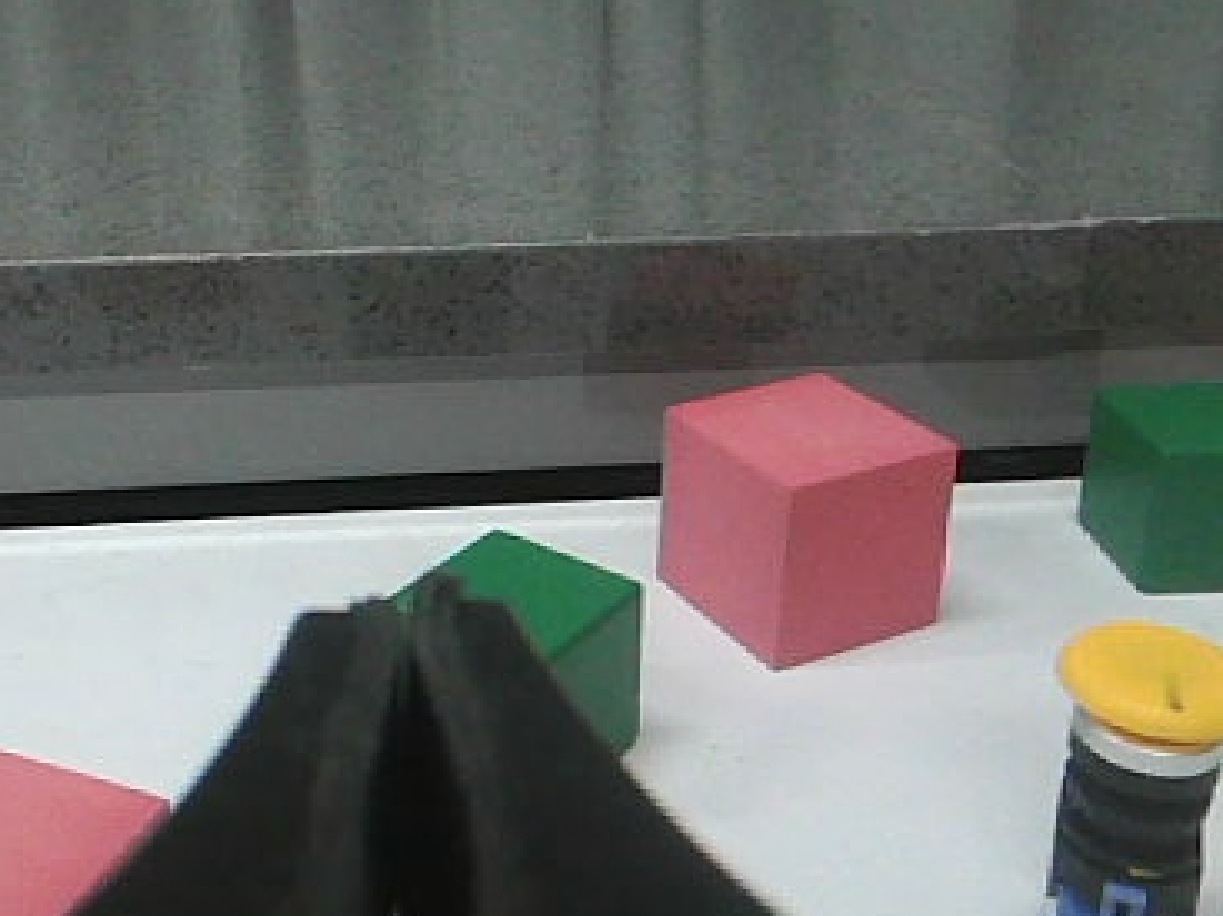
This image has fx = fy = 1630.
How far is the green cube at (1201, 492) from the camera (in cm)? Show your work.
True size ≈ 6.4 cm
Edge pixels: (1201, 384), (1201, 587)
Apparent size = 587 - 384 = 203 px
Distance = focal length · true size / apparent size = 1630 · 6.4 / 203 = 51.4 cm
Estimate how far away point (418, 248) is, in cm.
52.9
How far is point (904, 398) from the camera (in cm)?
56.5
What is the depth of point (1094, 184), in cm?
57.4
